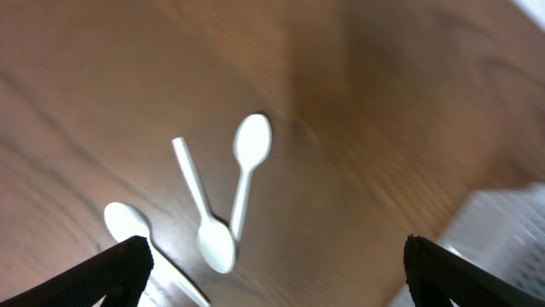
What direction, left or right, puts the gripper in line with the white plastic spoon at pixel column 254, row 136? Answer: left
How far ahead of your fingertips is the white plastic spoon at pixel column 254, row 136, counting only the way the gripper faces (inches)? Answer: 9.5 inches
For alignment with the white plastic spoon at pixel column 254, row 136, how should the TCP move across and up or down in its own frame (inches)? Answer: left by 1.0 inches; down by 2.2 inches
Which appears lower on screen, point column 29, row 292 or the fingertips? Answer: point column 29, row 292
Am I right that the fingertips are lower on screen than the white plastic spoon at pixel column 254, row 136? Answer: yes
